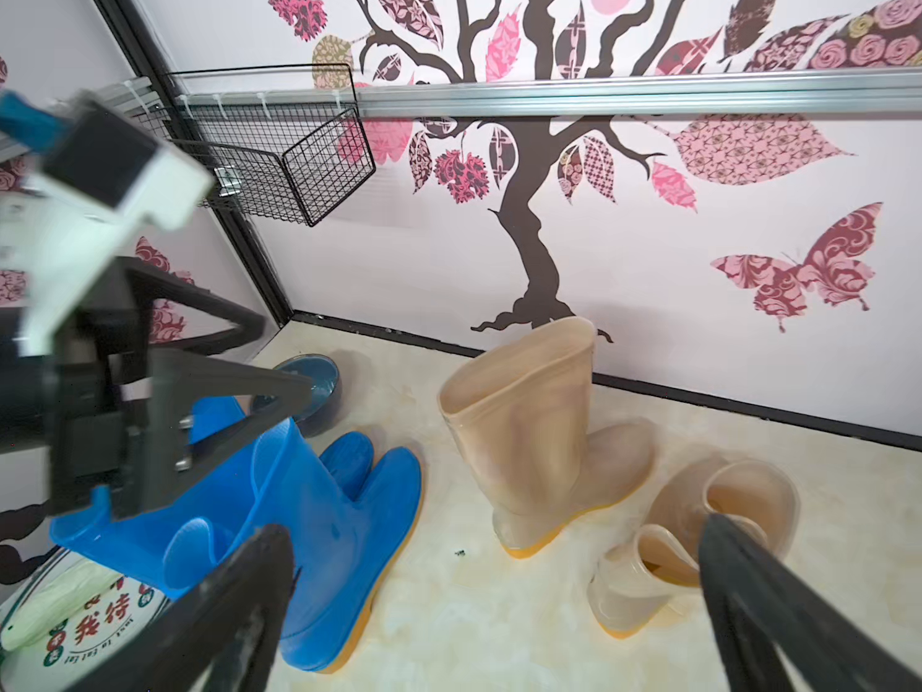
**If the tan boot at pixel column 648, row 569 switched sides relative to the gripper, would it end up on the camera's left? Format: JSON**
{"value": "yes"}

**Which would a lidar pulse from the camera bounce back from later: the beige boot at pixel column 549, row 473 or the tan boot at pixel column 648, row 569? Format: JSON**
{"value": "the beige boot"}

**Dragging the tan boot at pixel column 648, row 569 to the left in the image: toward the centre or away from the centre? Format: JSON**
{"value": "toward the centre"}

